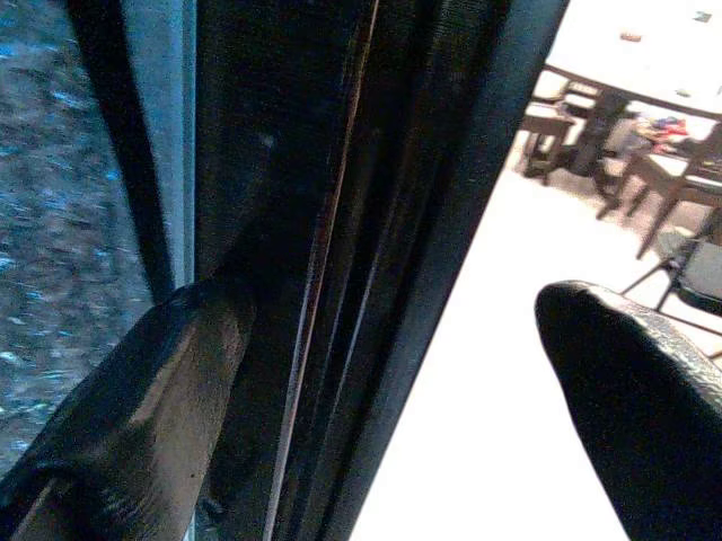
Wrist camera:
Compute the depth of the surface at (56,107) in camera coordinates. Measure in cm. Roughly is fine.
8 cm
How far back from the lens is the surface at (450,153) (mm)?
78 mm
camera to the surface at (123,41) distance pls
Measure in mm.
75 mm
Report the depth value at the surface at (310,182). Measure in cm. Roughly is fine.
8 cm
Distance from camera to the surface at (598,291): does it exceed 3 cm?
Yes
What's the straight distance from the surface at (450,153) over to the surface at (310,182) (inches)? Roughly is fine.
1 in
